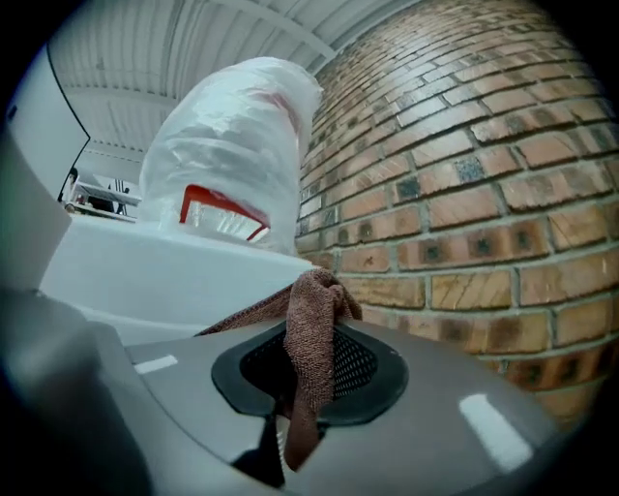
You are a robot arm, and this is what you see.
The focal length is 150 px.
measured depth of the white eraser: Can't see any white eraser.
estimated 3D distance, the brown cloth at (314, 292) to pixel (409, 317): 197 millimeters.
